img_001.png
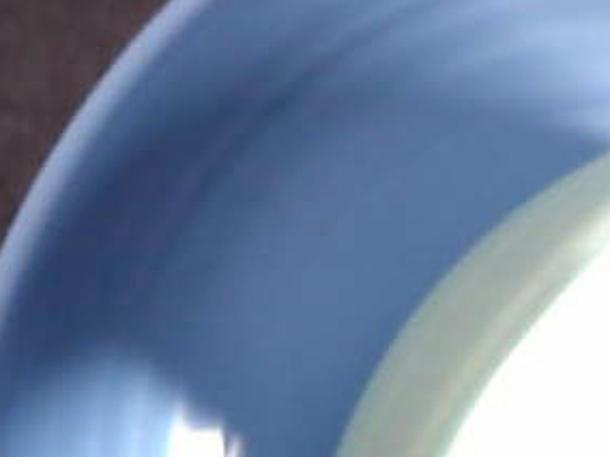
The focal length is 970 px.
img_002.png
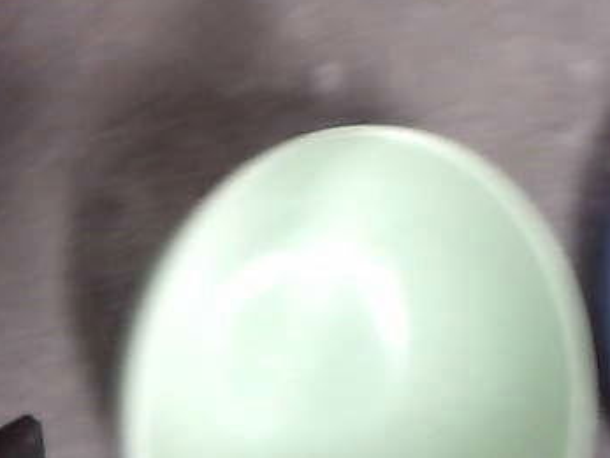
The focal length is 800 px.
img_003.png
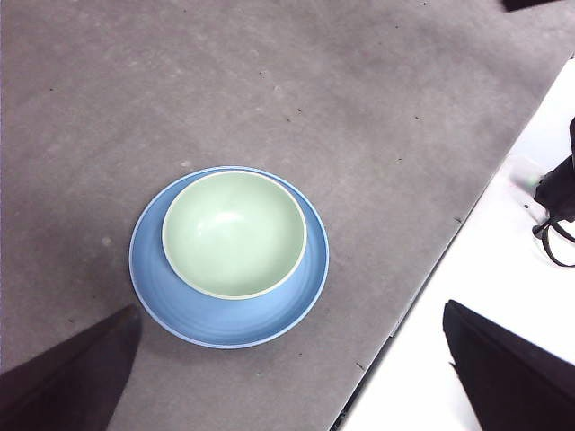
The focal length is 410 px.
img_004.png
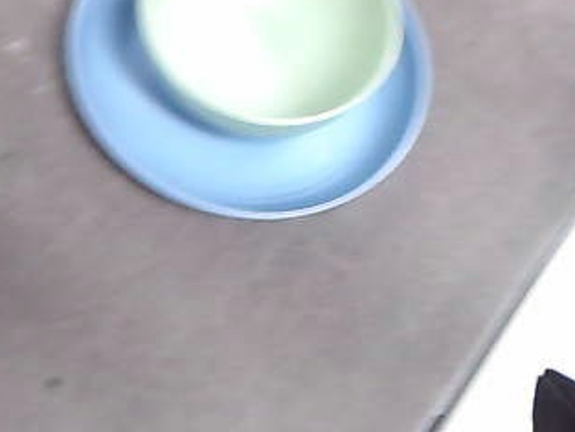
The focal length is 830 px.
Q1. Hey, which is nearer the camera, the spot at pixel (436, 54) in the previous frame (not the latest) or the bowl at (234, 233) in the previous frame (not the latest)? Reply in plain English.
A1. Looks like the bowl at (234, 233) in the previous frame (not the latest).

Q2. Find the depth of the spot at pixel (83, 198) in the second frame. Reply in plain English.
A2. Maybe 8.5 inches.

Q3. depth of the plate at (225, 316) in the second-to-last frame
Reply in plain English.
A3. It's roughly 15.6 inches from the lens.

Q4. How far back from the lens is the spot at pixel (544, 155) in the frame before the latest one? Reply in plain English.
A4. 22.6 inches.

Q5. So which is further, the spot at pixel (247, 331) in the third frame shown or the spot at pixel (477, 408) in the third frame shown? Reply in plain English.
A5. My answer is the spot at pixel (247, 331) in the third frame shown.

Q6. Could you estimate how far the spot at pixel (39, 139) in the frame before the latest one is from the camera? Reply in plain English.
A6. Estimated at 18.6 inches.

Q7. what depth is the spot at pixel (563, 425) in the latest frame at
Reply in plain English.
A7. Looks like 4.4 inches.

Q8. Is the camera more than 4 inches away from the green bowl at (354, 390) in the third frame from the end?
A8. Yep.

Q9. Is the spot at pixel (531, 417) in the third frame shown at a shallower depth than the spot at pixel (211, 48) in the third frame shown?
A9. Yep.

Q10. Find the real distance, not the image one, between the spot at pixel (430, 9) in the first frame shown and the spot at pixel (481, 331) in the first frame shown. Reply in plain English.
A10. They're about 2.5 inches apart.

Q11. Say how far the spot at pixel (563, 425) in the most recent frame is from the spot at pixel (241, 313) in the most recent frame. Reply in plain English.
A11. My estimate is 12.5 inches.

